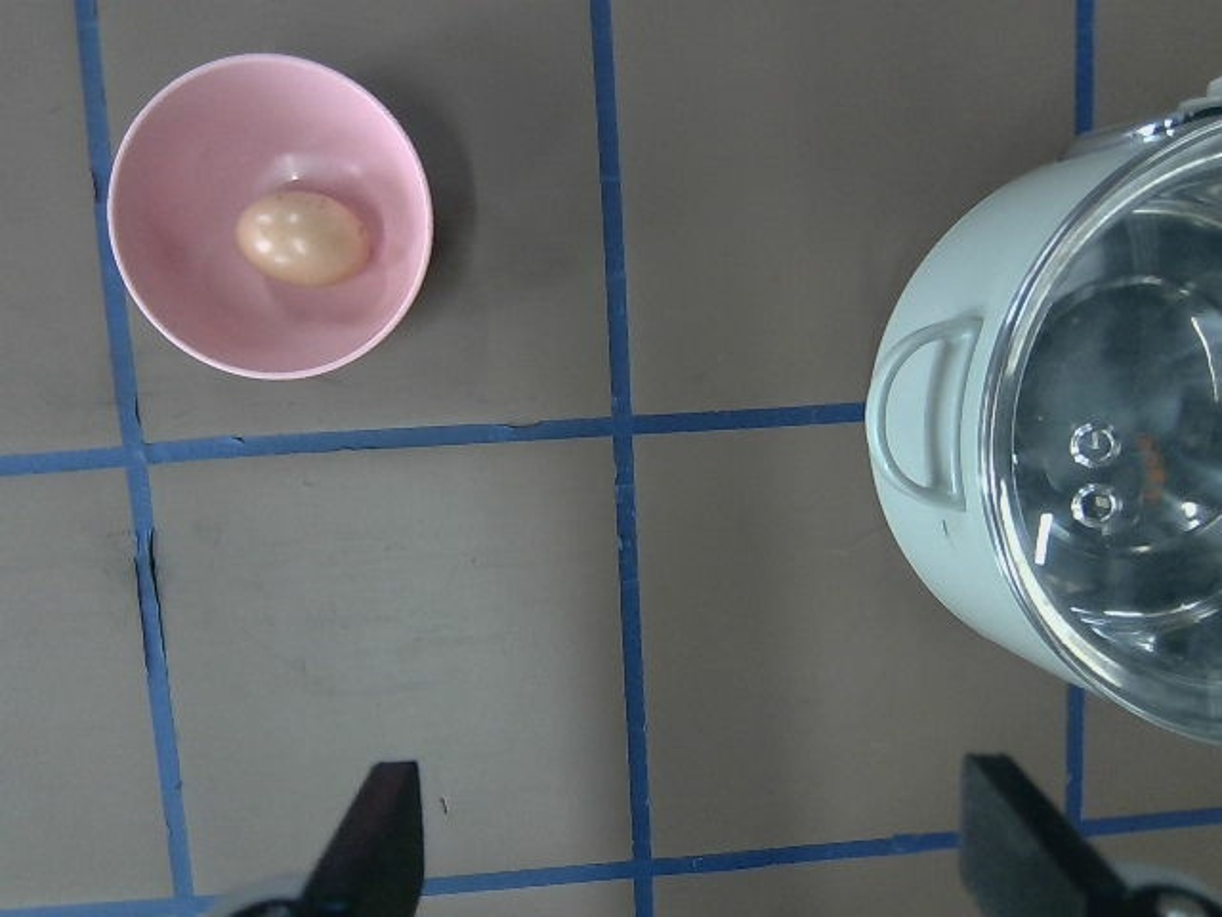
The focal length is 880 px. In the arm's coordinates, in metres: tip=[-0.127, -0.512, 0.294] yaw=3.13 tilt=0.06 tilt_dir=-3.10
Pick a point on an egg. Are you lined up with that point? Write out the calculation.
Egg: at (298, 237)
Spot straight below the gripper: (609, 516)
Offset right in the picture: about -0.142 m
Offset up in the picture: about 0.136 m
Picture right, in the arm's axes = (cos(yaw), sin(yaw)) = (cos(3.13), sin(3.13)) = (-1.000, 0.012)
Picture up, in the arm's axes = (-sin(yaw), cos(yaw)) = (-0.012, -1.000)
Move = offset right * picture right + offset up * picture up = -0.142 * (-1.000, 0.012) + 0.136 * (-0.012, -1.000) = (0.140, -0.138) m
New position = tip + move = (-0.127, -0.512) + (0.140, -0.138) = (0.013, -0.650) m
Length of the move = sqrt(0.140^2 + (-0.138)^2) = 0.197 m
Lined up (within 0.02 m)? 0.197 >= 0.02, so no
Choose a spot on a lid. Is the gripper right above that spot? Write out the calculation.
Lid: at (1100, 447)
Spot straight below the gripper: (609, 516)
Offset right in the picture: about 0.238 m
Offset up in the picture: about 0.033 m
Picture right, in the arm's axes = (cos(yaw), sin(yaw)) = (cos(3.13), sin(3.13)) = (-1.000, 0.012)
Picture up, in the arm's axes = (-sin(yaw), cos(yaw)) = (-0.012, -1.000)
Move = offset right * picture right + offset up * picture up = 0.238 * (-1.000, 0.012) + 0.033 * (-0.012, -1.000) = (-0.238, -0.030) m
New position = tip + move = (-0.127, -0.512) + (-0.238, -0.030) = (-0.365, -0.542) m
Length of the move = sqrt((-0.238)^2 + (-0.030)^2) = 0.240 m
Lined up (within 0.02 m)? 0.240 >= 0.02, so no
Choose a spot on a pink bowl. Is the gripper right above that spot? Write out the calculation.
Pink bowl: at (252, 125)
Spot straight below the gripper: (609, 516)
Offset right in the picture: about -0.158 m
Offset up in the picture: about 0.185 m
Picture right, in the arm's axes = (cos(yaw), sin(yaw)) = (cos(3.13), sin(3.13)) = (-1.000, 0.012)
Picture up, in the arm's axes = (-sin(yaw), cos(yaw)) = (-0.012, -1.000)
Move = offset right * picture right + offset up * picture up = -0.158 * (-1.000, 0.012) + 0.185 * (-0.012, -1.000) = (0.156, -0.187) m
New position = tip + move = (-0.127, -0.512) + (0.156, -0.187) = (0.029, -0.699) m
Length of the move = sqrt(0.156^2 + (-0.187)^2) = 0.244 m
Lined up (within 0.02 m)? 0.244 >= 0.02, so no
